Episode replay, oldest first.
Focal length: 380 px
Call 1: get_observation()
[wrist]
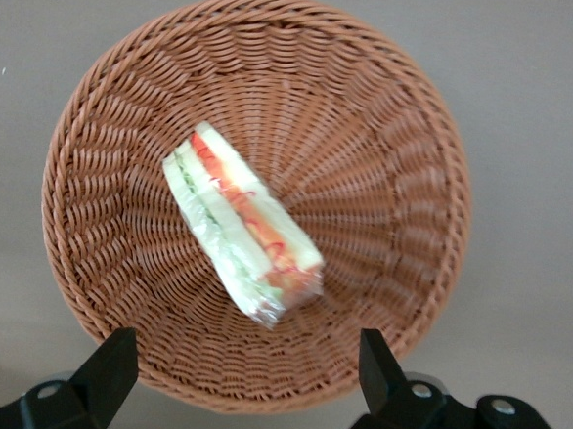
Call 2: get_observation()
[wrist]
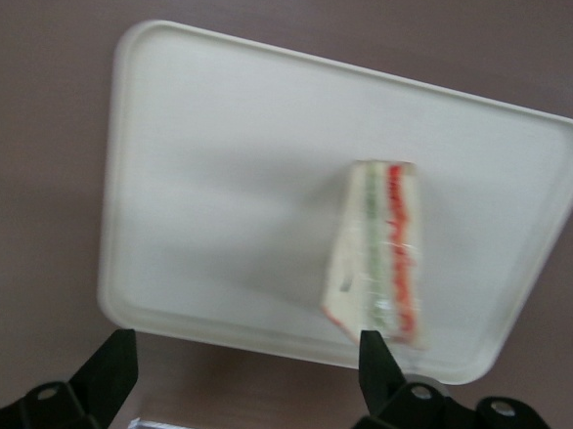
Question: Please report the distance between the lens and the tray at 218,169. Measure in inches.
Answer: 12.2

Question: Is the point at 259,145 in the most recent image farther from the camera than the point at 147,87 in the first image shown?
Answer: Yes.

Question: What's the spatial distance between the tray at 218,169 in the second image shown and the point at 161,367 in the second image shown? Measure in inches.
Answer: 8.3

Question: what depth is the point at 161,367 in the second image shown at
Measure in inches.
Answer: 14.7

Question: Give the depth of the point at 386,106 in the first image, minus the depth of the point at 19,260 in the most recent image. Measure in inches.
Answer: -2.6

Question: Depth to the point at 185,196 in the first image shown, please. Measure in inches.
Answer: 9.7

